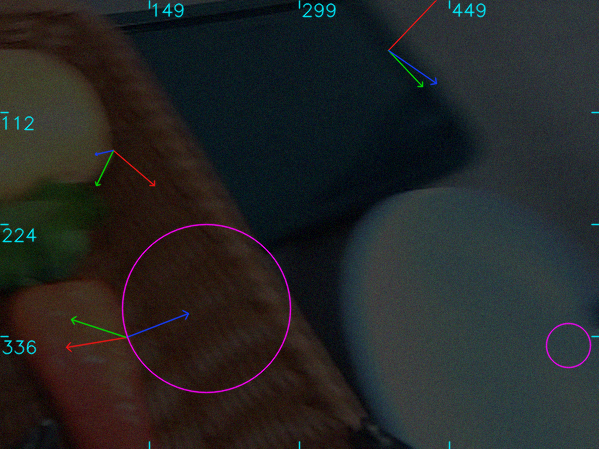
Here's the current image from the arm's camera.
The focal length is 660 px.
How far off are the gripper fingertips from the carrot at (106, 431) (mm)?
111
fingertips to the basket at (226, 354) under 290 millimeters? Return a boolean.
True
